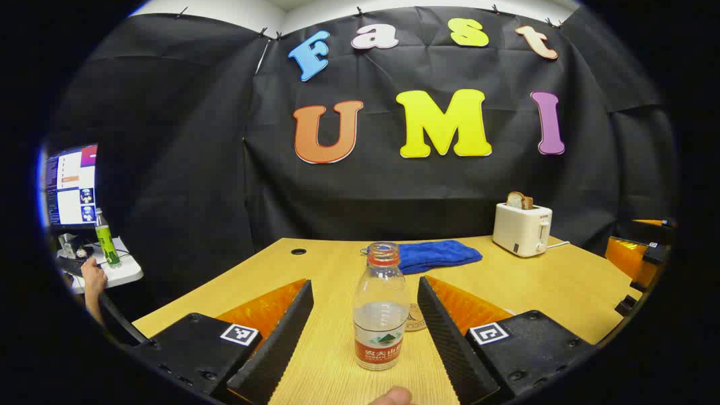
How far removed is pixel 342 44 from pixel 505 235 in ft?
3.68

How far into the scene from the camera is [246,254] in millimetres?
812

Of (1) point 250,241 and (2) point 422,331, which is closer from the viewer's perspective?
(2) point 422,331

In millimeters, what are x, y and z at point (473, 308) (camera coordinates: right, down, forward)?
(61, 67, 92)

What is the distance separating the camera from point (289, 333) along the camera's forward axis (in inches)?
3.46

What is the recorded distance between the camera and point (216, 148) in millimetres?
690

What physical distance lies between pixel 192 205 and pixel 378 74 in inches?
36.20

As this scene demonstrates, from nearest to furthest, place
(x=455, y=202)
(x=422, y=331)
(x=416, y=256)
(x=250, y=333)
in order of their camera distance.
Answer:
(x=250, y=333), (x=422, y=331), (x=416, y=256), (x=455, y=202)

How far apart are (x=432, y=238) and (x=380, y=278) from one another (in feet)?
1.95

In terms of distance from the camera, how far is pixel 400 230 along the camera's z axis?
2.415ft

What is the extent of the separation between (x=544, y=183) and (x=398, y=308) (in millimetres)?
806

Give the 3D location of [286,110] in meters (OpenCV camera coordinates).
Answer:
(-0.319, -0.447, 0.805)

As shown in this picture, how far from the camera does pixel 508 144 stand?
60.5 cm

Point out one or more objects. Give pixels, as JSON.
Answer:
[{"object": "table", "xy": [545, 284]}, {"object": "water bottle", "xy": [381, 314]}]

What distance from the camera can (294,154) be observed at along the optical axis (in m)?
0.80

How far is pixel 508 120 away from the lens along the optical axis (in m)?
0.59

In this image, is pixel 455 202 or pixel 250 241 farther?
pixel 250 241

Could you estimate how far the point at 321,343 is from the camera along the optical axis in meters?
0.25
